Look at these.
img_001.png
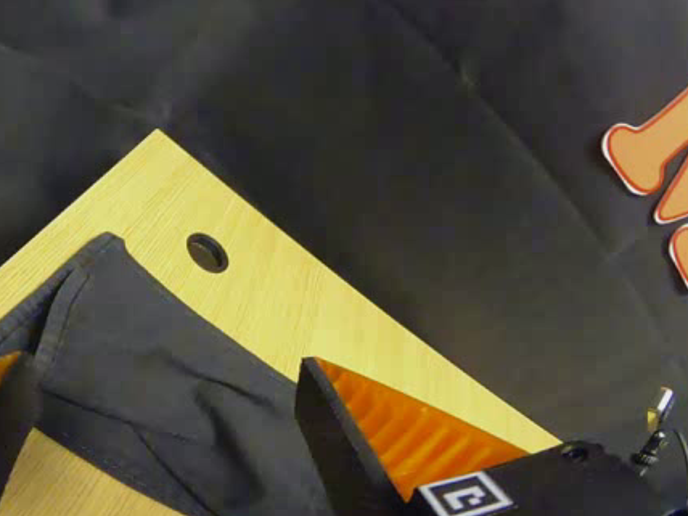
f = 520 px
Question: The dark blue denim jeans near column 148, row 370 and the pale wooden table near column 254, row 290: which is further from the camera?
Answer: The pale wooden table is farther.

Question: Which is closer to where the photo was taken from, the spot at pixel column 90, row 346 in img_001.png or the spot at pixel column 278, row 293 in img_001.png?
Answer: The spot at pixel column 90, row 346 in img_001.png is in front.

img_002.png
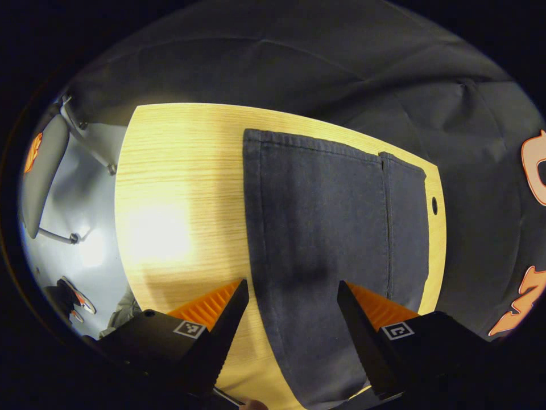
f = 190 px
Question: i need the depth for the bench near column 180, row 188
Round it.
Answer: 15 cm, roughly.

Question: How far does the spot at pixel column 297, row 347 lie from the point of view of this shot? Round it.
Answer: About 16 cm from the camera.

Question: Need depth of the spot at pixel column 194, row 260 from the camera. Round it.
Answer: It's about 15 cm away.

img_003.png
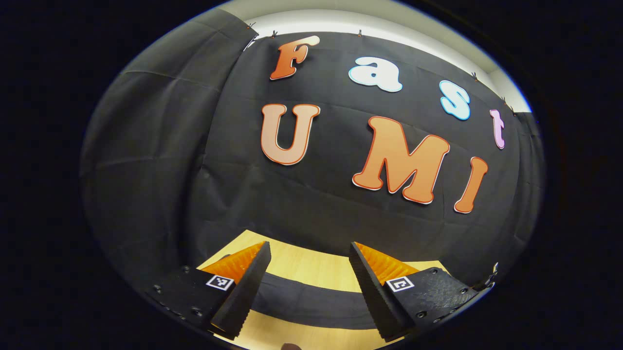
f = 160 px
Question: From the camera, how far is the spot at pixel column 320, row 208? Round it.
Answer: I'd estimate 69 cm.

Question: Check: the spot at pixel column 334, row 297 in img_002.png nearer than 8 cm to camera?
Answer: no

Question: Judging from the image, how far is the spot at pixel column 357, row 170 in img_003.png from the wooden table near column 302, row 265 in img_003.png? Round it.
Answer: Roughly 51 cm in a straight line.

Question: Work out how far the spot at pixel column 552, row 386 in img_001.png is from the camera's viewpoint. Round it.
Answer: About 92 cm.

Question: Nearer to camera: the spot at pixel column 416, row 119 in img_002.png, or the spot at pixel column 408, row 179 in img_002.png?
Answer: The spot at pixel column 408, row 179 in img_002.png is closer.

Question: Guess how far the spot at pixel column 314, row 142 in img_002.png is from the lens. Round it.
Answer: I'd estimate 21 cm.

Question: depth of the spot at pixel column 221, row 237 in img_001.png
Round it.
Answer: 63 cm.

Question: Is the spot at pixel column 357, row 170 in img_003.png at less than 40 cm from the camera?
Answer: no

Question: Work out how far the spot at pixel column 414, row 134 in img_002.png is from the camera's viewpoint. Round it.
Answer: I'd say 61 cm.

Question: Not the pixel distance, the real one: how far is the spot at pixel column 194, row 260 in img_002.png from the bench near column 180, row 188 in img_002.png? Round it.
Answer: 7 cm

